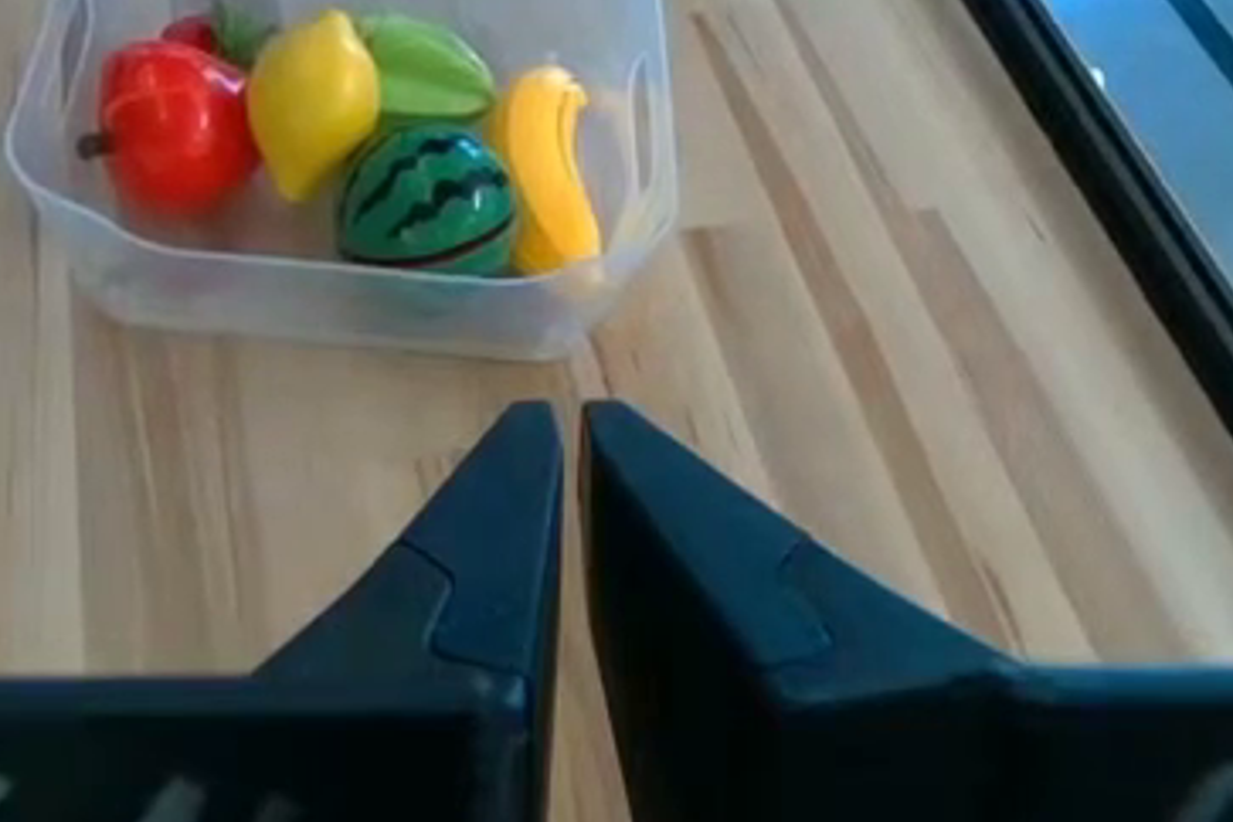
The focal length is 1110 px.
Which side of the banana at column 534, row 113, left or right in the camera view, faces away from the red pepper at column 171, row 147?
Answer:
right
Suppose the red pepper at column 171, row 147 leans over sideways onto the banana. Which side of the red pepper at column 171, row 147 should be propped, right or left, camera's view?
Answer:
right
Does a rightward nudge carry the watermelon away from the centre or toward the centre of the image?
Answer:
toward the centre
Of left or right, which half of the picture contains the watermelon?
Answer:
left
